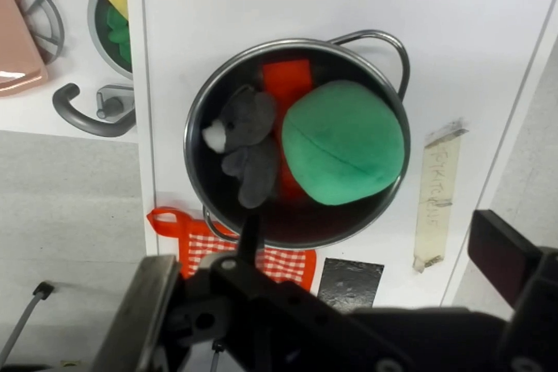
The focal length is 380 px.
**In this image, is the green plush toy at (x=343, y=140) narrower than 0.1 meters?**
Yes.

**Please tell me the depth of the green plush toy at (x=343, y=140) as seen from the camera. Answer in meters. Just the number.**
0.18

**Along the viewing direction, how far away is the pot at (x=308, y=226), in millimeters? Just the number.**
234

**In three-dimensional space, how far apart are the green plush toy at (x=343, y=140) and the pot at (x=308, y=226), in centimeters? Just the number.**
7

